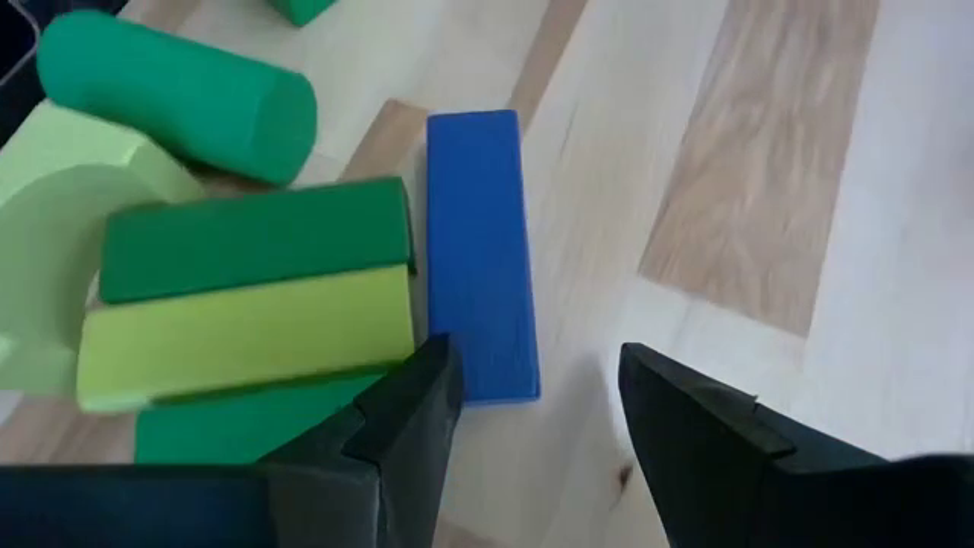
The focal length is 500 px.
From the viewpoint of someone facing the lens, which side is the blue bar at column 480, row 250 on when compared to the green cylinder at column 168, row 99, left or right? left
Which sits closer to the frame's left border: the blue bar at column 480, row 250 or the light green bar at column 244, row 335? the light green bar
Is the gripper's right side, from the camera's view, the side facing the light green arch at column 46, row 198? no
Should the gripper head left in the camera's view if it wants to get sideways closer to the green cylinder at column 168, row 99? yes
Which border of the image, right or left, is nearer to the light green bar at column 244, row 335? left
